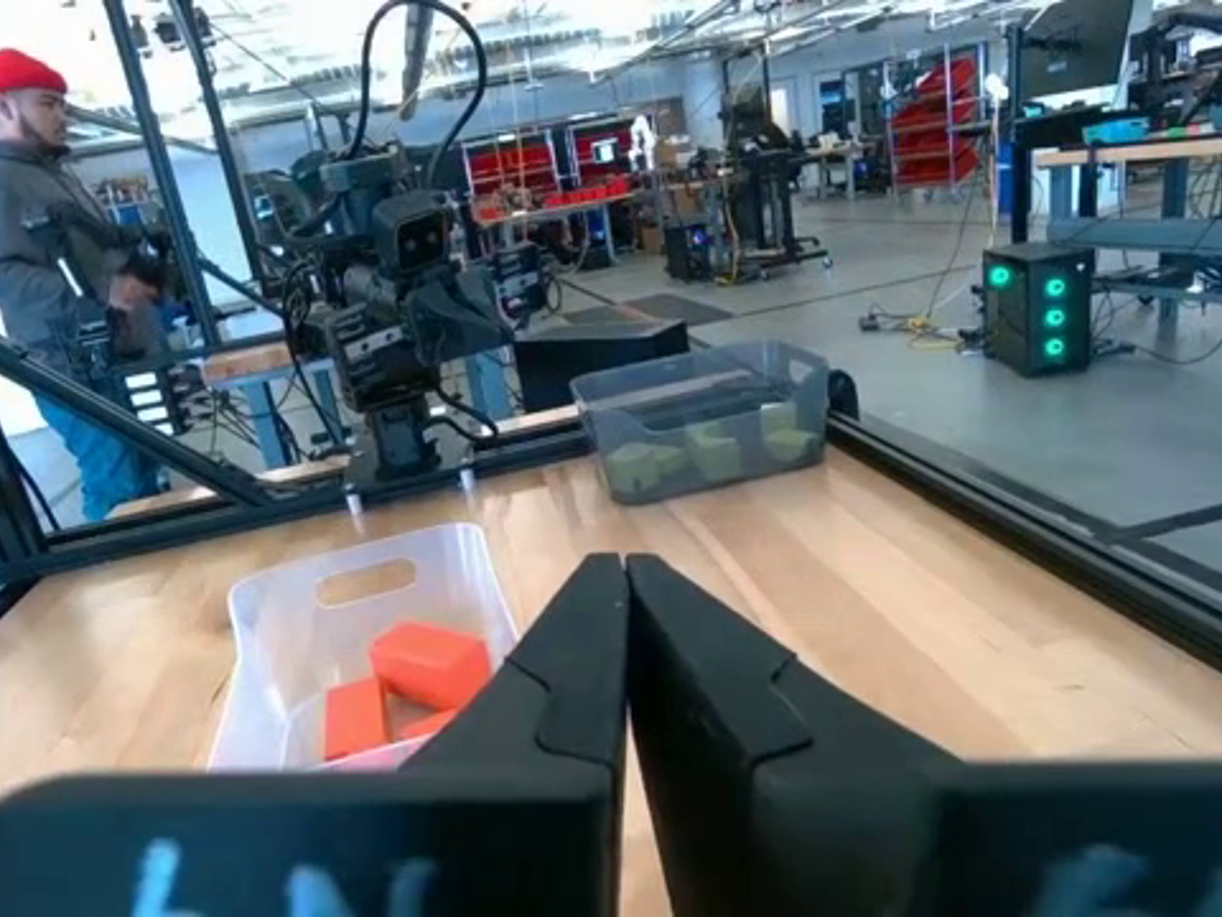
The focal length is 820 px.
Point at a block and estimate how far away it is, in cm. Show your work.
Location: (431, 661)
Edge pixels: (418, 702), (440, 626)
Apparent size = √((440 − 418)² + (702 − 626)²) = 79 px
Real size ≈ 4.2 cm
Depth = focal length × real size ÷ apparent size = 820 × 4.2 ÷ 79 = 43.6 cm
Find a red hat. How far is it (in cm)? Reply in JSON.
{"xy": [1, 75], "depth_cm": 191.7}
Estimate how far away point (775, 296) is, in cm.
479.0
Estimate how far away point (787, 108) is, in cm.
504.6
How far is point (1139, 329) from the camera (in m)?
3.261
